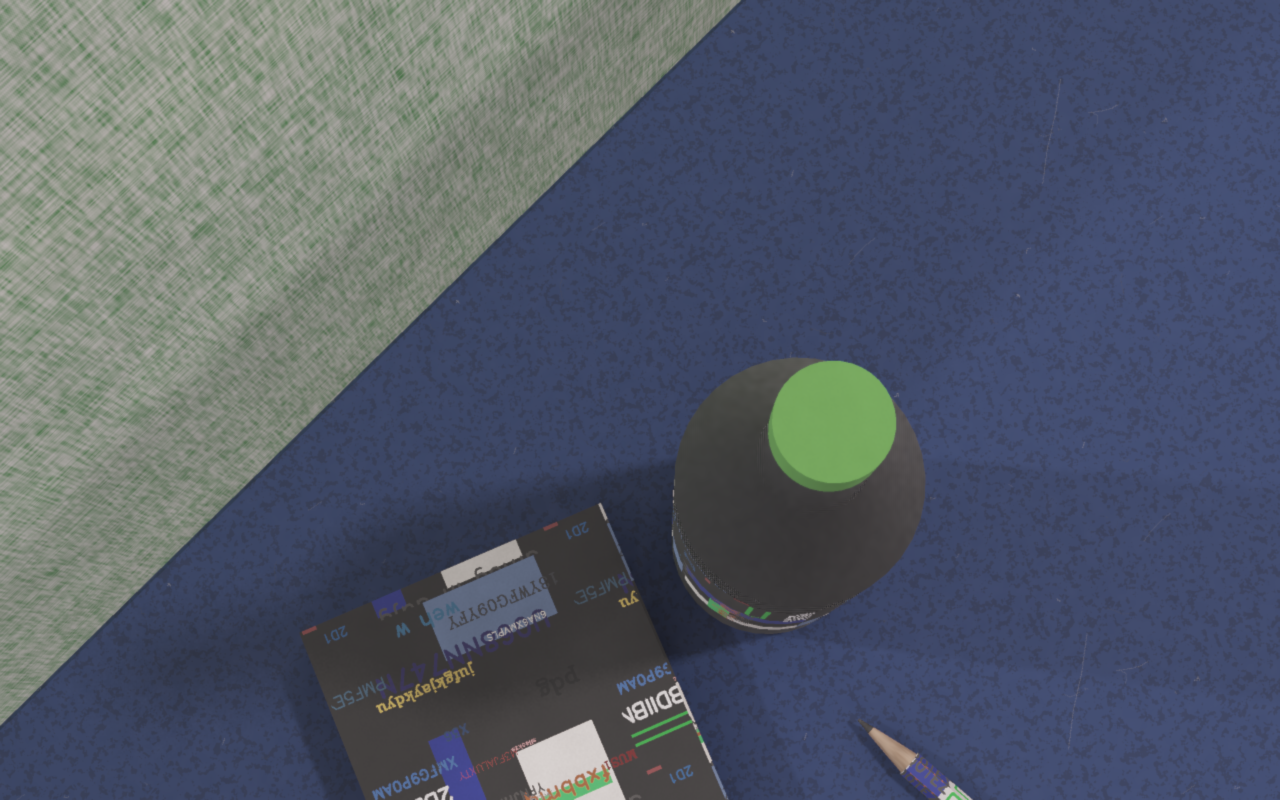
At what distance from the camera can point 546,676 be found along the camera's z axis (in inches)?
28.28

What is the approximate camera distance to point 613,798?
710mm

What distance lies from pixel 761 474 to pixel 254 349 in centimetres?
68.5

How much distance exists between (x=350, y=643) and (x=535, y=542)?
8.1cm

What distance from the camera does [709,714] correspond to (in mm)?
737

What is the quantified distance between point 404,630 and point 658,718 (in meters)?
0.104

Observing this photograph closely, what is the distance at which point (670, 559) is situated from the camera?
748 millimetres

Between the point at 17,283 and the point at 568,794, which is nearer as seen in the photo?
the point at 568,794

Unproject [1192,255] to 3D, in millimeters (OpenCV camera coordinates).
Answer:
(226, -59, 766)

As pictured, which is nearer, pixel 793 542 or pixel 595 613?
pixel 793 542

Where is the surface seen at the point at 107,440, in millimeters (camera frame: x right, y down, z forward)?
(-300, 23, 1054)

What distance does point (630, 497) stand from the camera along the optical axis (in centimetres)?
75.2

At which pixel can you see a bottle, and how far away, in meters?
[793, 493], 0.487 meters

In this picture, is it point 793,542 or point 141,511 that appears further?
point 141,511

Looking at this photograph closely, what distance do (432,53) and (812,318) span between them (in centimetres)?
33.0

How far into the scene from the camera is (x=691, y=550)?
0.580 metres

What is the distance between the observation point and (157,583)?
74.9 centimetres

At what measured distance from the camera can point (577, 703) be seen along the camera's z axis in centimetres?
71.7
